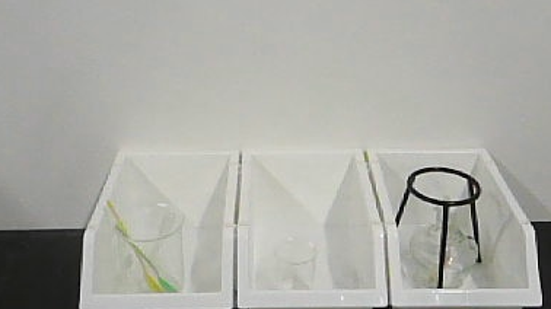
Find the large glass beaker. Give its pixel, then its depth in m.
(145, 236), 0.927 m
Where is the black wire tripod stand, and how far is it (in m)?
(410, 190), 0.920 m
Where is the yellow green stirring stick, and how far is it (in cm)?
(156, 283), 83.0 cm
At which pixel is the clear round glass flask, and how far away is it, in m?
(459, 249), 0.852 m
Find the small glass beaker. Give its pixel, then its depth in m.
(295, 258), 0.880 m
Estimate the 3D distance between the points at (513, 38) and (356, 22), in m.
0.193
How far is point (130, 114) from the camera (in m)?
0.889
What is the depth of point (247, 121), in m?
0.902
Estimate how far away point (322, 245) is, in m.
0.918
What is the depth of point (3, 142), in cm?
90.6
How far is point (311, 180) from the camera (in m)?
0.919
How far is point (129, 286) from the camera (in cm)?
83.6
